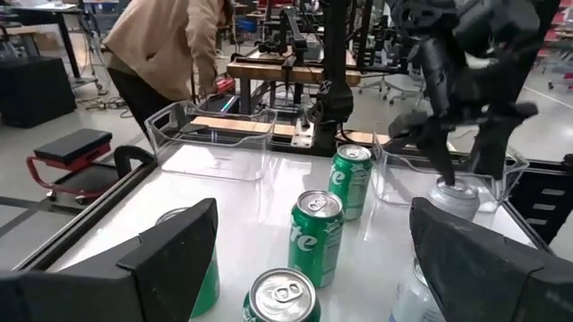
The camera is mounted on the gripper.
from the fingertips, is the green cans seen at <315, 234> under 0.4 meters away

yes

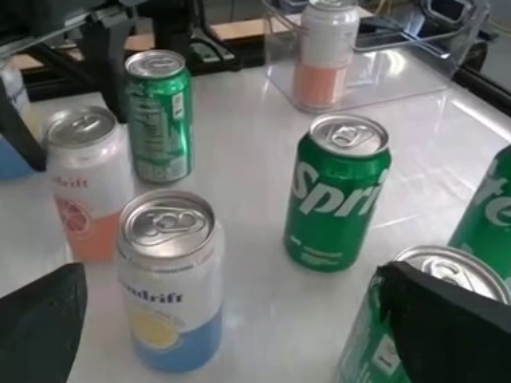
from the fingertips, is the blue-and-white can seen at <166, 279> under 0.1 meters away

no

